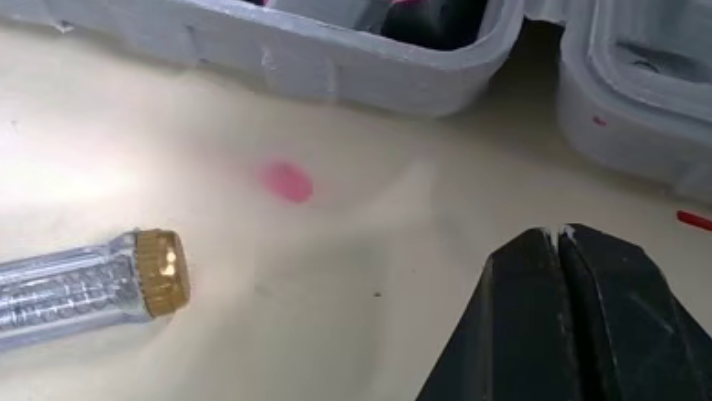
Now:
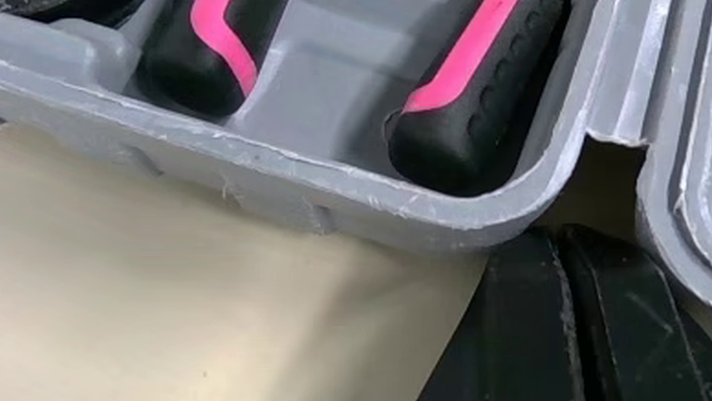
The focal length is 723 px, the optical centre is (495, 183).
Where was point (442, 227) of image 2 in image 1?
[431, 71]
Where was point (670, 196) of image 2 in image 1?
[584, 47]
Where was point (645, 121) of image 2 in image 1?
[563, 8]
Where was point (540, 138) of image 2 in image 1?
[492, 17]
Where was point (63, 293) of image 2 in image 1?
[128, 148]
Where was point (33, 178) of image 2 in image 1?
[93, 68]
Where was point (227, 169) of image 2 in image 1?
[268, 40]
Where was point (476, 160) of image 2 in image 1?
[447, 36]
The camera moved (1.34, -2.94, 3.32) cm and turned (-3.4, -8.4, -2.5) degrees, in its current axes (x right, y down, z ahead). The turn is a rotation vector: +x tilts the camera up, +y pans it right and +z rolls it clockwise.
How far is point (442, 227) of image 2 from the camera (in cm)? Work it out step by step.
Same point in image 1: (431, 71)
Lens distortion: small
Corrected for the turn = (431, 71) rotated by (3.4, 8.4, 2.5) degrees = (543, 26)
Shift in y = 26 - 227 = -201 px
Pixels from centre = 26 - 183 = -157 px
Depth = (focal length * move down - pixels from centre * move ahead) / shift = (723 * (-2.94) - (-157) * 3.32) / (-201) = (-2125.62 - (-521.24)) / (-201) = -1604.38 / (-201) = 8.0 cm
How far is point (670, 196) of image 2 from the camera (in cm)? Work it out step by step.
Same point in image 1: (584, 47)
Lens distortion: small
Corrected for the turn = (584, 47) rotated by (3.4, 8.4, 2.5) degrees = (703, 4)
Shift in y = 4 - 196 = -192 px
Pixels from centre = 4 - 183 = -179 px
Depth = (focal length * move down - pixels from centre * move ahead) / shift = (723 * (-2.94) - (-179) * 3.32) / (-192) = (-2125.62 - (-594.28)) / (-192) = -1531.34 / (-192) = 8.0 cm
